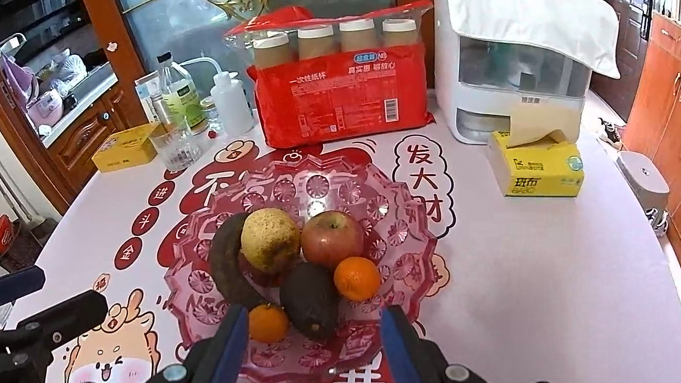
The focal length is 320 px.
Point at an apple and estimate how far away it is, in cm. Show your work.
Position in the image: (332, 236)
Opposite edges: (303, 253), (360, 224)
Apparent size = sqrt((360 - 303)^2 + (253 - 224)^2) = 64 px
Actual size ≈ 6.6 cm
Depth = focal length * actual size / apparent size = 320 * 6.6 / 64 = 33.0 cm
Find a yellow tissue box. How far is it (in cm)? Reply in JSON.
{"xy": [547, 166], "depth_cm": 33.6}
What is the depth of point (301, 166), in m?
0.391
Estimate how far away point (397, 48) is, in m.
0.406
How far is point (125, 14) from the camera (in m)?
0.510
